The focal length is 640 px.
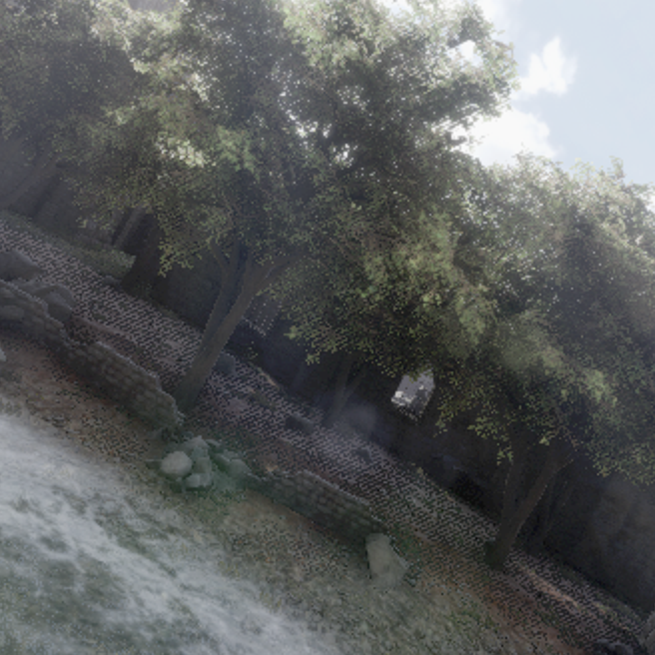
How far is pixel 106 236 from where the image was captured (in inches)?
1552

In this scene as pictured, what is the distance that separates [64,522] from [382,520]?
7.69m

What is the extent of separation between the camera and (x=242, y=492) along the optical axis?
14757 mm

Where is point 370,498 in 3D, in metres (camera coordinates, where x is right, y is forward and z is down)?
(1.27, 17.32, 4.75)

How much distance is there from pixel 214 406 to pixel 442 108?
9.94 meters

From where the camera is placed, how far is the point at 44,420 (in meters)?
13.9

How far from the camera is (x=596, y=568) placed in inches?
1040

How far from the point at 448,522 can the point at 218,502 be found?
902 centimetres

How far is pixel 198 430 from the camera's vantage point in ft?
54.2

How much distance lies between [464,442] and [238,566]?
59.6 feet

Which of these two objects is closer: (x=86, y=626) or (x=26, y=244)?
(x=86, y=626)

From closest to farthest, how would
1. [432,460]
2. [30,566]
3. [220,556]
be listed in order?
1. [30,566]
2. [220,556]
3. [432,460]

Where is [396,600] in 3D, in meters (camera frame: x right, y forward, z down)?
(1.54, 13.43, 5.98)

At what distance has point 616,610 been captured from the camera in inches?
852

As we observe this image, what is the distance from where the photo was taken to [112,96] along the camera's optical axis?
65.4 ft

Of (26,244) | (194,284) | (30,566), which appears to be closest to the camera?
(30,566)

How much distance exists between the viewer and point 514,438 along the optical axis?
59.7 ft

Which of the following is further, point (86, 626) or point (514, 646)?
point (514, 646)

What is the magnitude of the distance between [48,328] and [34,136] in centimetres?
729

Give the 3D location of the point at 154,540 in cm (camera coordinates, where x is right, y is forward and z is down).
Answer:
(-299, 1203, 390)

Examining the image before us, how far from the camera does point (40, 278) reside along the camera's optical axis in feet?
68.8

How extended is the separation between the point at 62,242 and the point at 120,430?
1938cm

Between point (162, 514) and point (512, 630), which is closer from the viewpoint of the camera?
point (162, 514)
